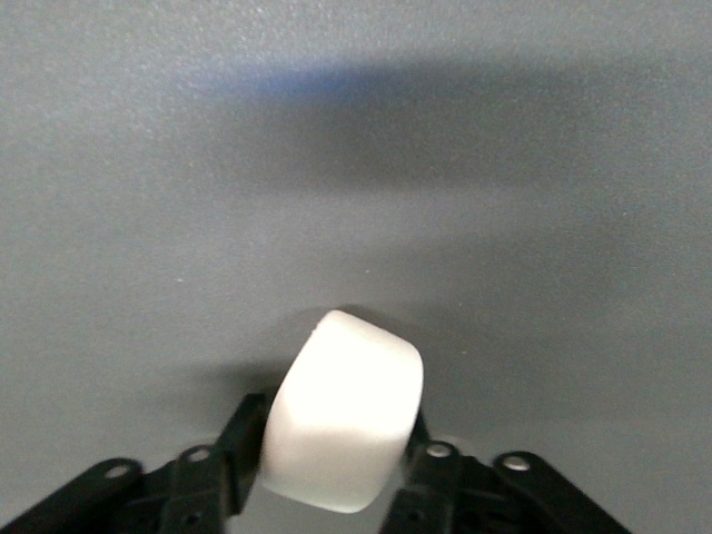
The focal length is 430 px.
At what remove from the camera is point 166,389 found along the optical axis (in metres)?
0.15

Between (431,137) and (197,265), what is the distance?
7.9cm

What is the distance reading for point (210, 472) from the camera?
109mm

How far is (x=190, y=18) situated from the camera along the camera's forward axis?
0.11 meters

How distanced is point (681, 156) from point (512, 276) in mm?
55

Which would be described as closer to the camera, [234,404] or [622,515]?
[234,404]

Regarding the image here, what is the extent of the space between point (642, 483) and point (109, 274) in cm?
21.1

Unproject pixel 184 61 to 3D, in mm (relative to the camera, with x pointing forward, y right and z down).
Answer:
(110, -45, -54)

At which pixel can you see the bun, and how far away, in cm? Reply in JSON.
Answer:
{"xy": [345, 407], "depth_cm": 12.0}

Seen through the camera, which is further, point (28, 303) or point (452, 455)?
point (28, 303)

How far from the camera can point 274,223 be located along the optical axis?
12.7 cm

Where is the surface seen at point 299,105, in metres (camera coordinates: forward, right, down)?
(0.113, -0.016, -0.044)

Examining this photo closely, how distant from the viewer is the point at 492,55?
0.355ft

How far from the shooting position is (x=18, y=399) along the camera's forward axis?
155mm

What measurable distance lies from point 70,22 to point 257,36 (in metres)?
0.05

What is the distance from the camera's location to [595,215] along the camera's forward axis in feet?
0.41

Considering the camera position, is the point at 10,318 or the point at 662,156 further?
the point at 10,318

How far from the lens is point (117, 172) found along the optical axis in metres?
0.12
